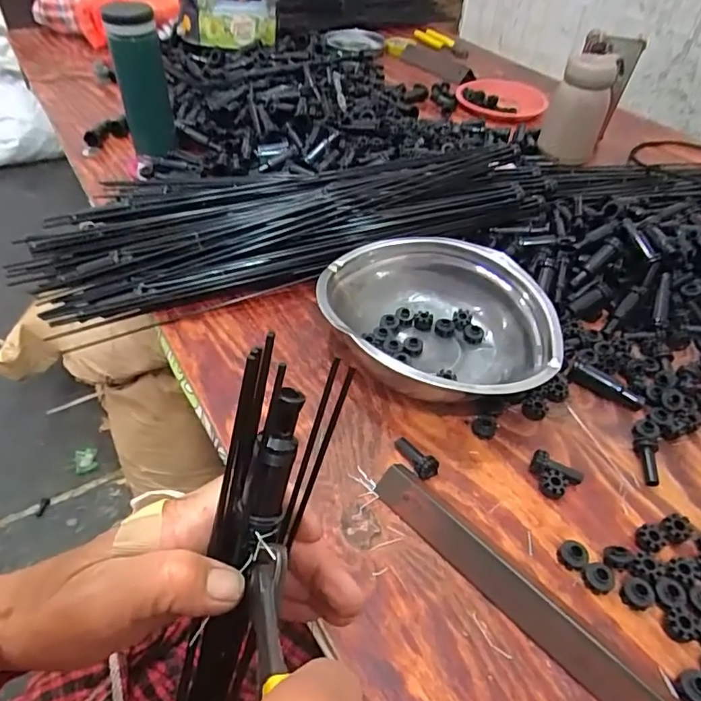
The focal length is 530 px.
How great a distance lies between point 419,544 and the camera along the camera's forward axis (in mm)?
372

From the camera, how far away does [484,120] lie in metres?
0.920

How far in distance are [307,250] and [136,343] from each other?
1.617 ft

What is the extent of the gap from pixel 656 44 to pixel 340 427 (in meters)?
2.099

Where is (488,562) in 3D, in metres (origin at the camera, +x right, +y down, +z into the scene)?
(0.093, 0.143, 0.354)

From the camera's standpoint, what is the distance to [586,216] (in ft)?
2.032

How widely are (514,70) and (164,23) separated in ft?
2.573

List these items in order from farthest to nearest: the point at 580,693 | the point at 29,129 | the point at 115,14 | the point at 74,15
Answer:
the point at 29,129, the point at 74,15, the point at 115,14, the point at 580,693

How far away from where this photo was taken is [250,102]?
831 millimetres

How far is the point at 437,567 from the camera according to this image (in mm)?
361

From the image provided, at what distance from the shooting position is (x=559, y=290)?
549 mm

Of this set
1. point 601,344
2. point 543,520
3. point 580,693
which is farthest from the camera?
point 601,344

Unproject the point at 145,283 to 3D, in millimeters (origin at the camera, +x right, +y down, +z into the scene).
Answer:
(-206, -67, 527)

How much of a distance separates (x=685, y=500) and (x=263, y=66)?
2.874 feet

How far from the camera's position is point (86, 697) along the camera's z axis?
1.298ft

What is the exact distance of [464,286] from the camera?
1.730ft

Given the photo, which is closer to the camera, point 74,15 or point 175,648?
point 175,648

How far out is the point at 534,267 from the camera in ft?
1.829

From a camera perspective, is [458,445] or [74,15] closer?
[458,445]

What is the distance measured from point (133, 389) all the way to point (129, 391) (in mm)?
11

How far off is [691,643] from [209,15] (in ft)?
3.825

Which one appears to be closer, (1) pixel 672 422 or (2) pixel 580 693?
(2) pixel 580 693

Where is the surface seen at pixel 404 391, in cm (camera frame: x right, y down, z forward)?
(4.7, 3.6, 45.2)
